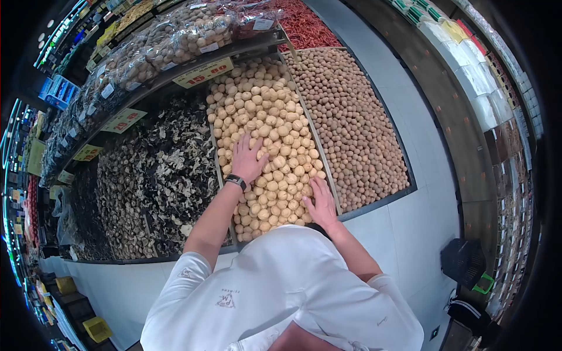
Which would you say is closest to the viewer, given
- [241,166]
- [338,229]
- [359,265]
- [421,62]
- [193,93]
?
[359,265]

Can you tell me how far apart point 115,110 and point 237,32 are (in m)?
0.57

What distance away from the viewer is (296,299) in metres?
0.22

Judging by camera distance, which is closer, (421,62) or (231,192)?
(231,192)

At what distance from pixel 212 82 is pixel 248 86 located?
0.24m

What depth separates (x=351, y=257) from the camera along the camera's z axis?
0.44 m

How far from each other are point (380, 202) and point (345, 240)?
0.29 metres

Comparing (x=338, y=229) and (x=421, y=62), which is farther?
(x=421, y=62)

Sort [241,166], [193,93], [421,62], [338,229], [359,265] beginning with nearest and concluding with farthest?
[359,265] → [338,229] → [241,166] → [193,93] → [421,62]

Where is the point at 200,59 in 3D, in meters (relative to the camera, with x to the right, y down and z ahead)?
(-0.249, -0.408, 0.469)

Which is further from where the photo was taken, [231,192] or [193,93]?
[193,93]

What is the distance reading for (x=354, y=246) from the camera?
1.512 feet

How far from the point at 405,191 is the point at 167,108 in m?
1.10

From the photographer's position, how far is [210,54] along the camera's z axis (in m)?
0.46

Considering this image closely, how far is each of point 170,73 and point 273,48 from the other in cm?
47.6

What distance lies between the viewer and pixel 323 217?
530mm

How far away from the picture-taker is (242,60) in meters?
0.69

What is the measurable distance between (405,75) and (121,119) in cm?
266.8

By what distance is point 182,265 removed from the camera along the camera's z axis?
28.8 cm

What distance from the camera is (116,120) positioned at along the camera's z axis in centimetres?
52.2

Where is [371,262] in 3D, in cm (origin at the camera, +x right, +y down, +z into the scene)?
(27.7, 23.3, 41.4)

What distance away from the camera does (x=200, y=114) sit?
0.70m

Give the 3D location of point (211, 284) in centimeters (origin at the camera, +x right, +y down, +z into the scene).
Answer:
(-10.3, 17.4, 25.0)
